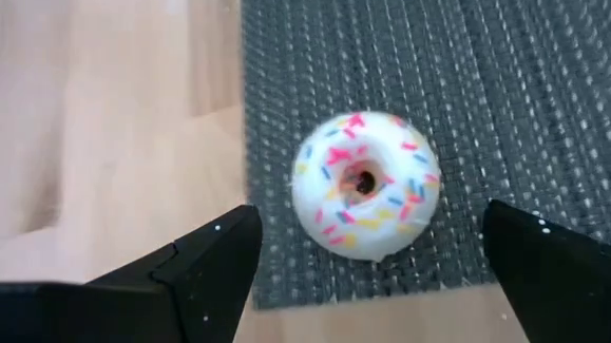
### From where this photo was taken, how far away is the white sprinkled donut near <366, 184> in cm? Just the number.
11.0

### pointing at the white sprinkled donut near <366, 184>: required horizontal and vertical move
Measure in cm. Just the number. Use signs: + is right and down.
-0.2, -0.8

